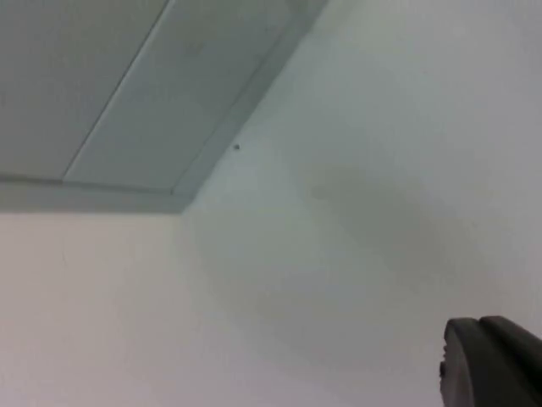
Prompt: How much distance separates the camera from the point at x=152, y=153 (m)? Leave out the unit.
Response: 0.260

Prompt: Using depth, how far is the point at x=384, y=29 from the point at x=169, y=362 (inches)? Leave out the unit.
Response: 8.9

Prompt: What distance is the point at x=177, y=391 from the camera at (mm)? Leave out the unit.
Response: 318

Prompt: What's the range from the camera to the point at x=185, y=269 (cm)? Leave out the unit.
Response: 31.8

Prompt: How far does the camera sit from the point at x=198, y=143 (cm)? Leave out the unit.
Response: 28.0

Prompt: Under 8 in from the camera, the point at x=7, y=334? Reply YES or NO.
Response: NO.

